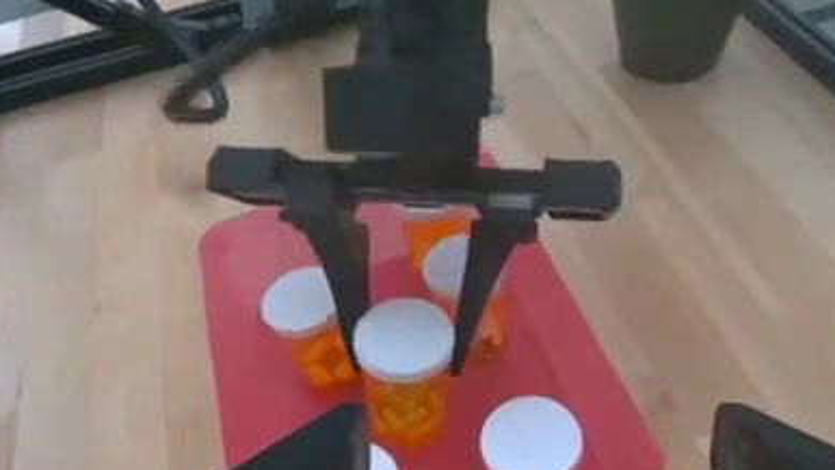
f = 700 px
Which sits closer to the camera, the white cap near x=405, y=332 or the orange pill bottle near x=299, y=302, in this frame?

The white cap

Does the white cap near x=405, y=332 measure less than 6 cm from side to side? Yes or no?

Yes

